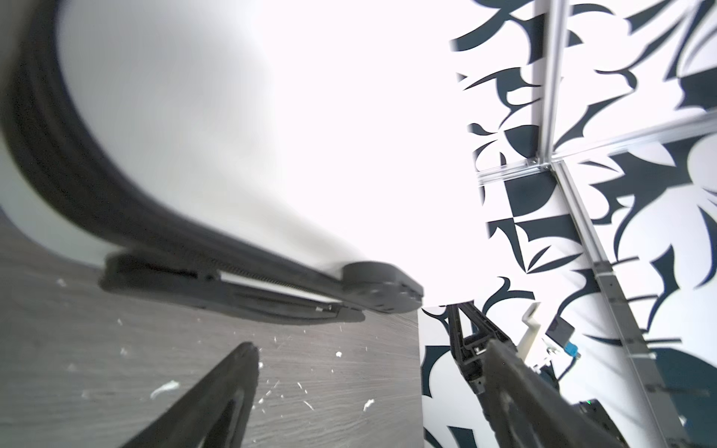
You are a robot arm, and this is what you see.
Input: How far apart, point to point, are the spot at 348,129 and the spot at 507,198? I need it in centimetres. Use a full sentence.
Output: Measured in 3D, the distance from the spot at 348,129 to the spot at 507,198 is 85.1 cm.
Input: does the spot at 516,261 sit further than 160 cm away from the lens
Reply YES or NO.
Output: NO
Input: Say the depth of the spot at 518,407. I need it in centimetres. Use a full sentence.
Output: From the lens, the spot at 518,407 is about 6.7 cm away.
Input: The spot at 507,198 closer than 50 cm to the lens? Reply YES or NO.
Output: NO
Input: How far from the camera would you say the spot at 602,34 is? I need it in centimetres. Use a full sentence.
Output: The z-distance from the camera to the spot at 602,34 is 48.7 cm.
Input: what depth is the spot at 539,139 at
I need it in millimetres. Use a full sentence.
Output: The spot at 539,139 is at a depth of 716 mm.
